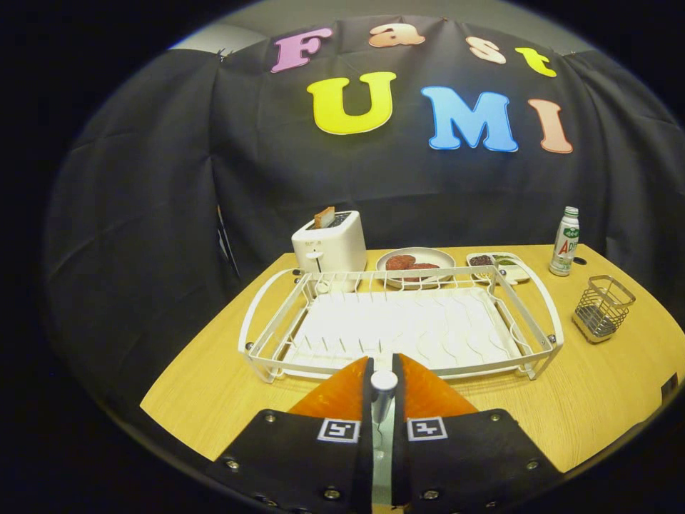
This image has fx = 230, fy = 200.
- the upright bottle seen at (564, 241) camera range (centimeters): 37.2
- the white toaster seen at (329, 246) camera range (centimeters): 47.5
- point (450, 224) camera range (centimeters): 76.9
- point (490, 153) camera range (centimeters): 63.2
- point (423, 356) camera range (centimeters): 30.1
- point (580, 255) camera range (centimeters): 47.5
